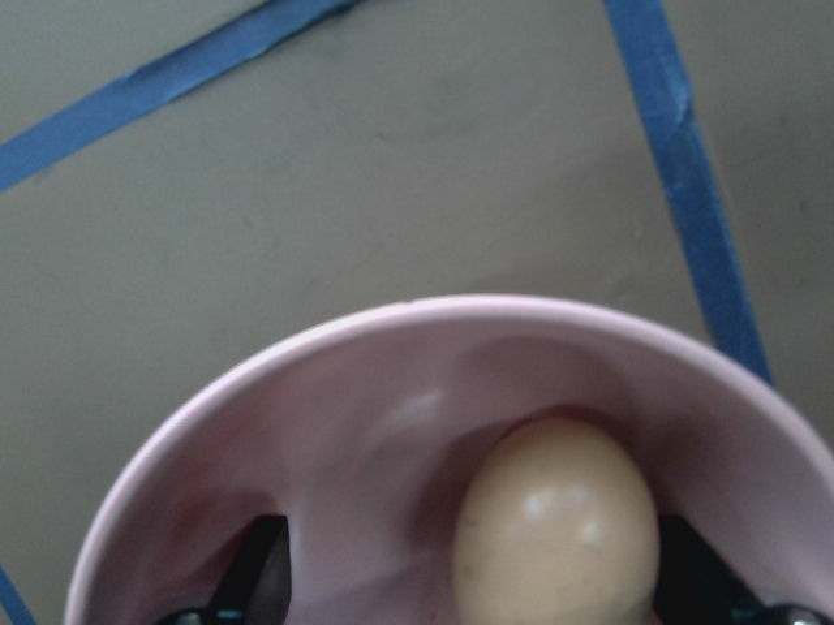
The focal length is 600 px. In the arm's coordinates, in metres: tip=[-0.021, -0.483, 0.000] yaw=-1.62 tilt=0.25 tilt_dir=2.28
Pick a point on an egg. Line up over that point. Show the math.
Egg: pixel (557, 543)
Where the gripper would land: (467, 530)
Error right in the picture: about 0.021 m
Error up in the picture: about 0.026 m, ignoring height (the point only appears below the landing spot because of the viewpoint)
Picture right, in the arm's axes = (cos(yaw), sin(yaw)) = (cos(-1.62), sin(-1.62)) = (-0.049, -0.999)
Picture up, in the arm's axes = (-sin(yaw), cos(yaw)) = (0.999, -0.049)
Move = error right * picture right + error up * picture up = 0.021 * (-0.049, -0.999) + 0.026 * (0.999, -0.049) = (0.025, -0.022) m
New position = tip + move = (-0.021, -0.483) + (0.025, -0.022) = (0.004, -0.505) m
Length of the move = sqrt(0.025^2 + (-0.022)^2) = 0.033 m
Lined up already (within 0.02 m)? 0.033 >= 0.02, so no
